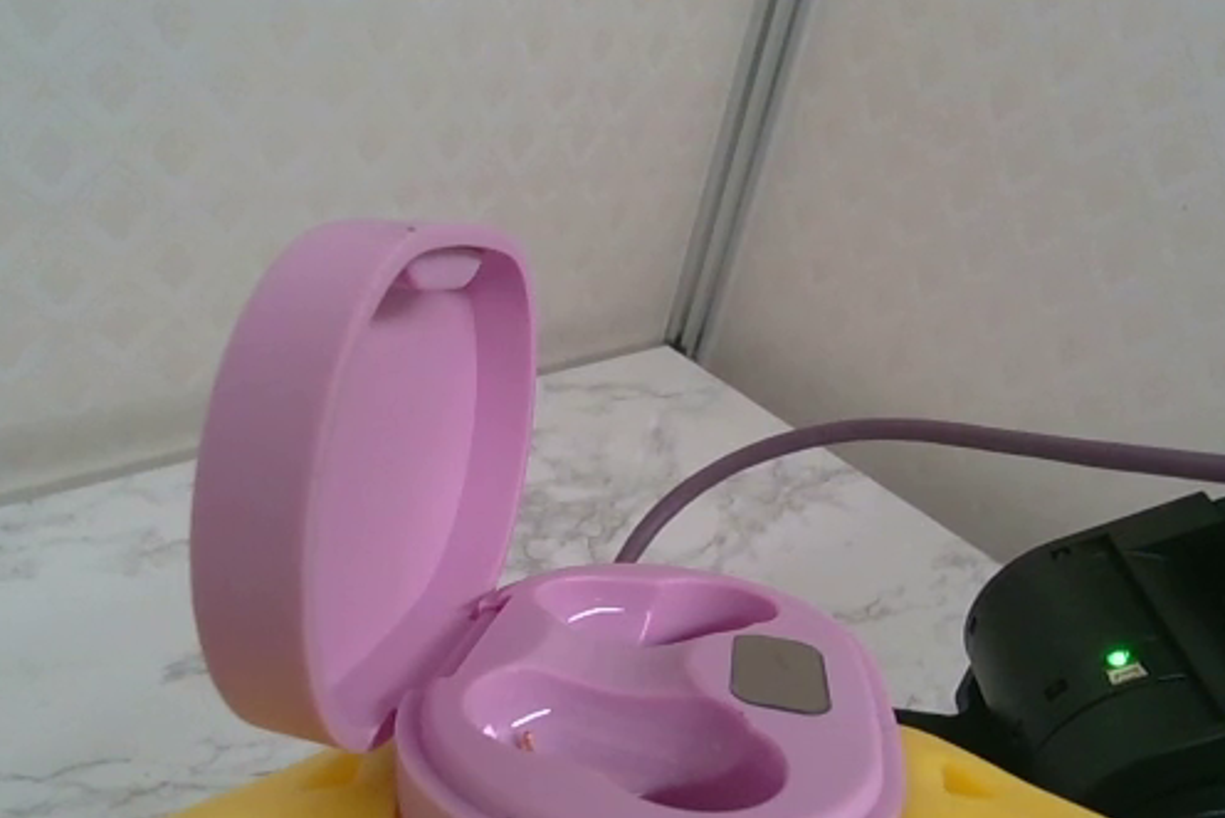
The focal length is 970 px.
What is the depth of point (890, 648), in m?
0.640
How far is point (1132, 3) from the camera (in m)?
0.651
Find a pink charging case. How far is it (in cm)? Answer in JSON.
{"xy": [653, 816], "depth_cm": 6.1}
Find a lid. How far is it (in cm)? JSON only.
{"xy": [374, 396], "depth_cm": 8.6}
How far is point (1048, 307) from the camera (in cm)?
74.5
